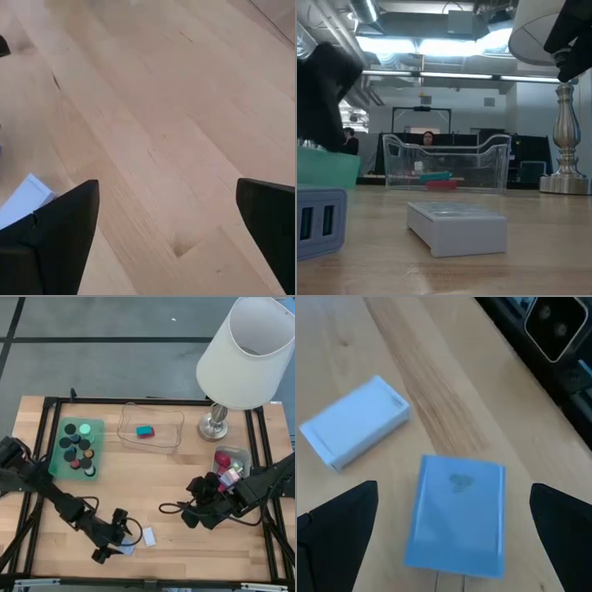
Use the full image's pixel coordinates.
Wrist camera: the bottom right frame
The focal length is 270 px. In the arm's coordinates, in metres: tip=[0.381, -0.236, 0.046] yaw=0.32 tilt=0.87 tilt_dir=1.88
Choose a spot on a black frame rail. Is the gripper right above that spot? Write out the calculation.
Black frame rail: at (589, 420)
Where the gripper would land: (449, 508)
Error right in the picture ≈ 0.100 m
Error up in the picture ≈ 0.066 m
Picture right, in the arm's axes = (cos(yaw), sin(yaw)) = (cos(0.32), sin(0.32)) = (0.949, 0.315)
Picture up, in the arm's axes = (-sin(yaw), cos(yaw)) = (-0.315, 0.949)
Move = error right × picture right + error up × picture up = 0.100 × (0.949, 0.315) + 0.066 × (-0.315, 0.949) = (0.074, 0.094) m
Goal = tip + move = (0.381, -0.236) + (0.074, 0.094) = (0.455, -0.142) m
Length of the move = √(0.074² + 0.094²) = 0.120 m
Lined up (within 0.02 m)? 0.120 ≥ 0.02, so no
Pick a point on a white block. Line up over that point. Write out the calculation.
White block: at (354, 421)
Where the gripper would land: (449, 508)
Error right in the picture ≈ -0.055 m
Error up in the picture ≈ 0.057 m
Picture right, in the arm's axes = (cos(yaw), sin(yaw)) = (cos(0.32), sin(0.32)) = (0.949, 0.315)
Picture up, in the arm's axes = (-sin(yaw), cos(yaw)) = (-0.315, 0.949)
Move = error right × picture right + error up × picture up = -0.055 × (0.949, 0.315) + 0.057 × (-0.315, 0.949) = (-0.070, 0.037) m
Goal = tip + move = (0.381, -0.236) + (-0.070, 0.037) = (0.311, -0.199) m
Length of the move = √((-0.070)² + 0.037²) = 0.079 m
Lined up to begin with (within 0.02 m)? 0.079 ≥ 0.02, so no
